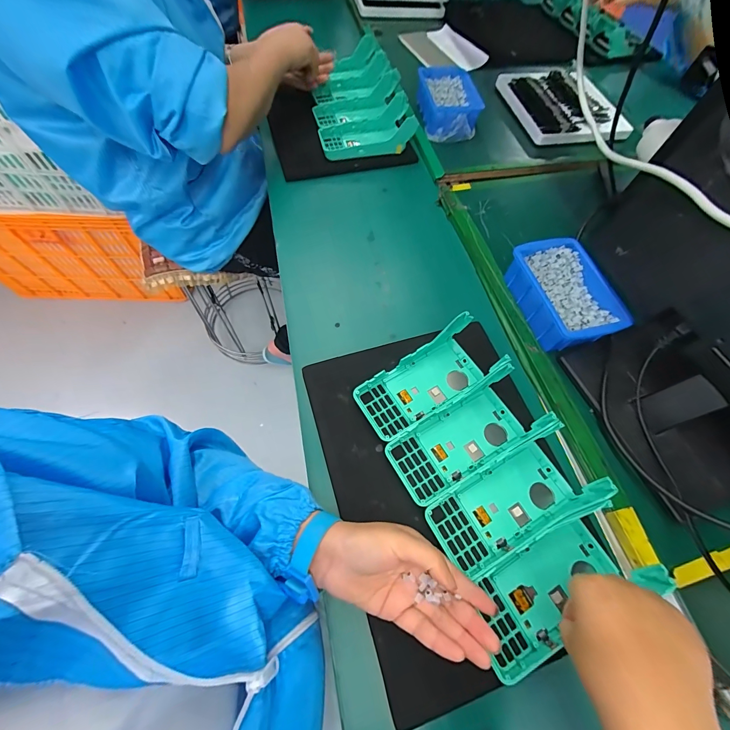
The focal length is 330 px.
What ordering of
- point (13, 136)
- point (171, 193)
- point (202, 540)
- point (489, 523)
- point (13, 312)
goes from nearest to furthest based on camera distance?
point (202, 540) < point (489, 523) < point (171, 193) < point (13, 136) < point (13, 312)

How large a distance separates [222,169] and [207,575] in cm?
62.8

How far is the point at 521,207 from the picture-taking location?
0.56m

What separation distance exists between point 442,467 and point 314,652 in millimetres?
206

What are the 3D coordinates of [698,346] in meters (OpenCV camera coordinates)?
(0.340, -0.018, 0.337)

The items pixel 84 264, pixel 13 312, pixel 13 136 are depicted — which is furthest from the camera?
pixel 13 312

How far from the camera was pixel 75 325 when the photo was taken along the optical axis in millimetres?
1305

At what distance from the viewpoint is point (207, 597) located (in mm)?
238

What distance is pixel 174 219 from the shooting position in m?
0.62

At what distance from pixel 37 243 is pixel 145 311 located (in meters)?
0.36

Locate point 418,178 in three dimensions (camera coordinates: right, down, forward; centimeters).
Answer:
(9.7, -33.6, 59.6)

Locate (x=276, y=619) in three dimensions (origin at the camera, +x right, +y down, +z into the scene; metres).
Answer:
(-0.080, 0.229, 0.297)

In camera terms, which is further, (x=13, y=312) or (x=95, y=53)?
(x=13, y=312)

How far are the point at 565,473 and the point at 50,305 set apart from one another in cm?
173.3

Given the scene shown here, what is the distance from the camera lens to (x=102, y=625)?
15.6 cm

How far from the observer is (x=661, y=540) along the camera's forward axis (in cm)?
34.0

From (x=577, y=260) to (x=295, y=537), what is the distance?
19.08 inches

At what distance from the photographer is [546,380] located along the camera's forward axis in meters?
0.42

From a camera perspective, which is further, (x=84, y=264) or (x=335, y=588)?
(x=84, y=264)

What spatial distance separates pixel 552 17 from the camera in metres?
0.94

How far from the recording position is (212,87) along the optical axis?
0.42m

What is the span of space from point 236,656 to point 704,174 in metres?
0.56

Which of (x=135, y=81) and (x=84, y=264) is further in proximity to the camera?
(x=84, y=264)
